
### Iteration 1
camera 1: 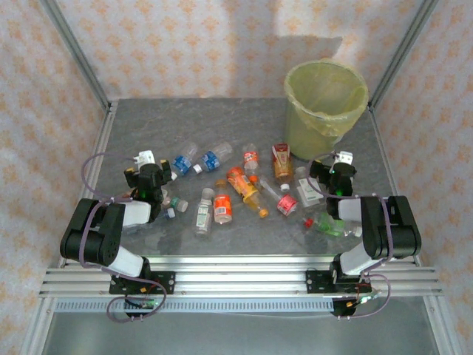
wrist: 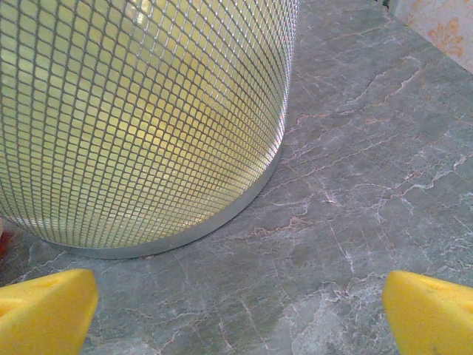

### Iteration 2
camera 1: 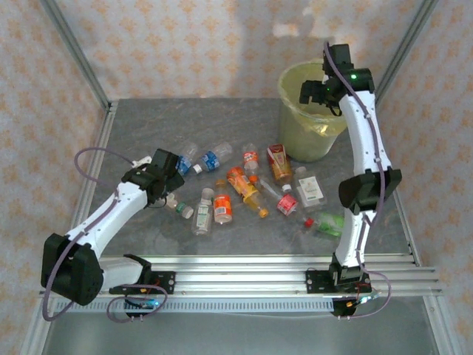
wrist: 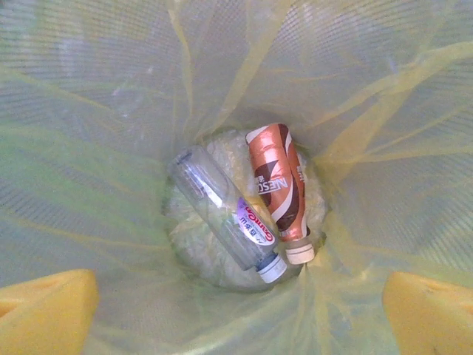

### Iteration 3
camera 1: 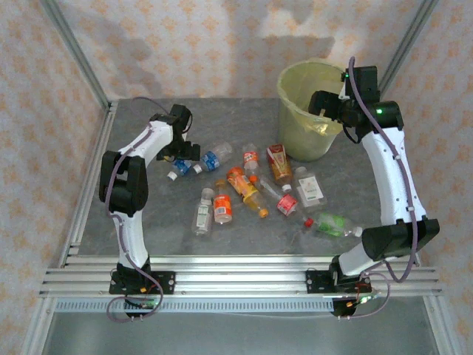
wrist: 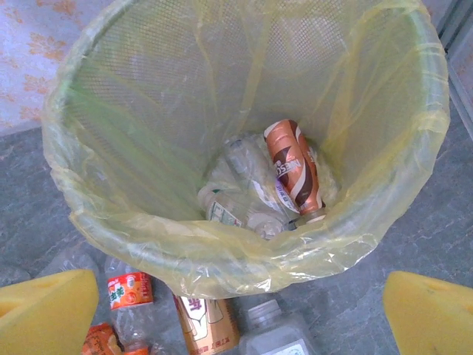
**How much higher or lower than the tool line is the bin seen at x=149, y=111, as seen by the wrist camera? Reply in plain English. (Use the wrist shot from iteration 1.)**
According to the wrist camera, the bin seen at x=149, y=111 sits relative to the claw's center line at 48 mm up.

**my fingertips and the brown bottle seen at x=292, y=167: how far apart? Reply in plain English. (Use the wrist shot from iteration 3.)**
The distance separating the brown bottle seen at x=292, y=167 from the fingertips is 318 mm.

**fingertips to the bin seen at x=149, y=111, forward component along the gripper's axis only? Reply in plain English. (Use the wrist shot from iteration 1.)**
The approach depth from the fingertips to the bin seen at x=149, y=111 is about 33 mm.

